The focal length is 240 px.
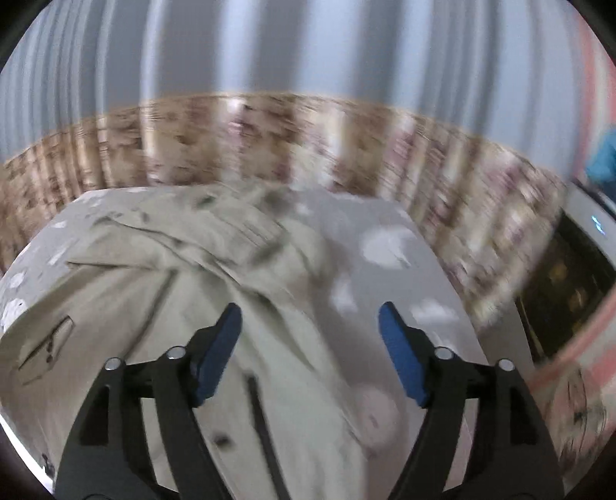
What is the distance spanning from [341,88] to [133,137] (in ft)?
2.101

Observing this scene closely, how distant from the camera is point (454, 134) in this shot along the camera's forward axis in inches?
20.41

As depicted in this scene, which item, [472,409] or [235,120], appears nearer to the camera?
[472,409]

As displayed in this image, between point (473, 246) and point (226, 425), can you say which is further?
point (473, 246)

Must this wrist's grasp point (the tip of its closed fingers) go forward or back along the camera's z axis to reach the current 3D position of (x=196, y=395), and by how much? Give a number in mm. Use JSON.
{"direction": "back", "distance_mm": 71}

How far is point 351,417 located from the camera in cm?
18.6

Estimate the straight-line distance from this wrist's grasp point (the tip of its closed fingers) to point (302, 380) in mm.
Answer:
136

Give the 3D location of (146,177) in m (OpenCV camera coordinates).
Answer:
(-0.555, -0.237, 0.650)

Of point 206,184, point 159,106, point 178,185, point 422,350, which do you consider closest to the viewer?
point 422,350

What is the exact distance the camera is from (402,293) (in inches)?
13.07

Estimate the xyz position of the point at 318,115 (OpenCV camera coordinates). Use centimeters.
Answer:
(2.7, -34.6, 55.6)

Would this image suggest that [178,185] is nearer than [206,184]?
Yes

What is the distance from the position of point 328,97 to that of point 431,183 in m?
0.375

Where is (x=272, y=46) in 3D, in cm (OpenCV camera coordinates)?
(-9.1, -49.8, 42.8)

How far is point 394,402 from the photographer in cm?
19.7

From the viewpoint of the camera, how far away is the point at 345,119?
0.521m

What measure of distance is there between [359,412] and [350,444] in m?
0.036

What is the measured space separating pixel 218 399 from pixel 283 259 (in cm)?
19.0

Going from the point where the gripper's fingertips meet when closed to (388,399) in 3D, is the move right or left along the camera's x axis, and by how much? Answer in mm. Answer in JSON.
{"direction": "right", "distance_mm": 83}

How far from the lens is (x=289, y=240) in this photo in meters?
0.332

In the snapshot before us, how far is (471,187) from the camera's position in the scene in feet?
2.052

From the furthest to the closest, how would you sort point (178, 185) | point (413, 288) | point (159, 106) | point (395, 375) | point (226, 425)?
point (178, 185)
point (159, 106)
point (413, 288)
point (395, 375)
point (226, 425)

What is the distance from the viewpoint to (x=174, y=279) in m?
0.294

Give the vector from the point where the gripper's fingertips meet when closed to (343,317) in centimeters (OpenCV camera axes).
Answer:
(4.3, 5.2, 16.0)

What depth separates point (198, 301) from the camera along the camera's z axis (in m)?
0.273

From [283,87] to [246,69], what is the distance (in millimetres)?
115

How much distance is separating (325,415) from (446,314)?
0.229 meters
